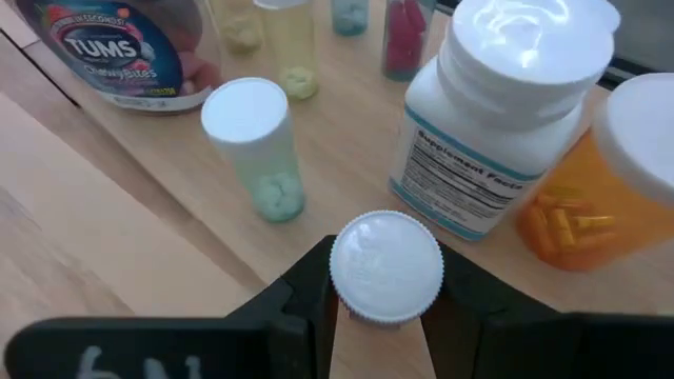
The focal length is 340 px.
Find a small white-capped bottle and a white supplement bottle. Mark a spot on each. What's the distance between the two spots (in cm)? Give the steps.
Small white-capped bottle: pixel (387, 266), depth ≈ 7.8 cm
White supplement bottle: pixel (506, 116), depth ≈ 8.8 cm
Offset in the image plane ≈ 4.9 cm
Depth offset = 8.8 - 7.8 = 1.0 cm
Straight-line distance = sqrt(offset in the image plane^2 + depth offset^2) = sqrt(4.9^2 + 1.0^2) = 5.0 cm
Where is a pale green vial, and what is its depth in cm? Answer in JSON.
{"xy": [256, 147], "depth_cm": 10.4}
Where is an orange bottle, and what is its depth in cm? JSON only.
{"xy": [590, 200], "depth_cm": 10.6}
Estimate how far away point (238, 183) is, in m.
0.16
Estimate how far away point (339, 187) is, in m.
0.16
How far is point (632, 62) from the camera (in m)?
1.47
